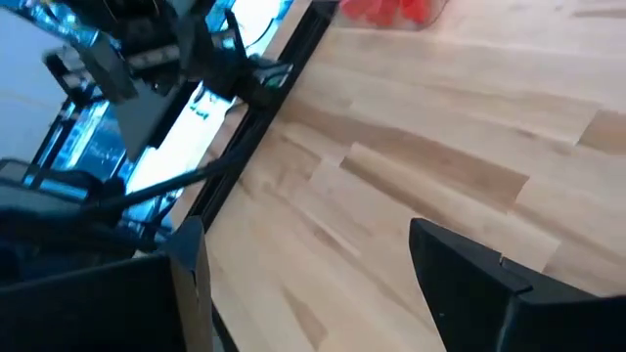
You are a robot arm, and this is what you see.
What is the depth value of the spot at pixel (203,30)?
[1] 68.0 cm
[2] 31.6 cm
2
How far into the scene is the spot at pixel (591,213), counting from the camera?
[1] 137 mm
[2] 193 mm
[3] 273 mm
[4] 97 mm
3
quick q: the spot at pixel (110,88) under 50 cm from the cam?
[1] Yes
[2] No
1
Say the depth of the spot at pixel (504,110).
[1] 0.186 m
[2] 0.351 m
2
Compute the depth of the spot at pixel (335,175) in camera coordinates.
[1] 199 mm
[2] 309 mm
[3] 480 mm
3
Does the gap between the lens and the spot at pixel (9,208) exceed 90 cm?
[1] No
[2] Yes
1
